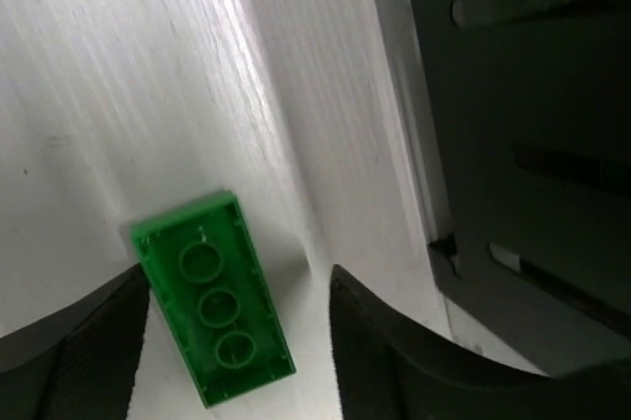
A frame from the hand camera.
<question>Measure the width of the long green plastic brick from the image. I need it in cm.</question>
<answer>3.2 centimetres</answer>
